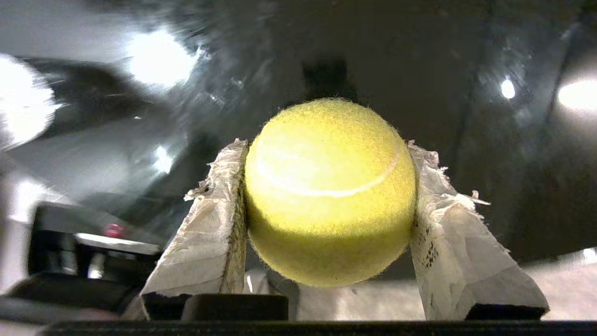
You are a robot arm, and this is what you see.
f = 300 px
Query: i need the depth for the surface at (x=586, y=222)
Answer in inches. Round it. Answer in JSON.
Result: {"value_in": 8}
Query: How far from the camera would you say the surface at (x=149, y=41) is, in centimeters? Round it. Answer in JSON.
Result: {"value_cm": 21}
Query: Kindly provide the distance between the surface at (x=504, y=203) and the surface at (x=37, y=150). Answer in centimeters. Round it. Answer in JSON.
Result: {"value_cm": 36}
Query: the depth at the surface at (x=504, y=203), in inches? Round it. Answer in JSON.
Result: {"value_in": 8}
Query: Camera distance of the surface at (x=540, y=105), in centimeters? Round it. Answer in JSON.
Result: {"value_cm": 20}
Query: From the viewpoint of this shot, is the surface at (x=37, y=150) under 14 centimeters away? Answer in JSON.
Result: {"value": false}
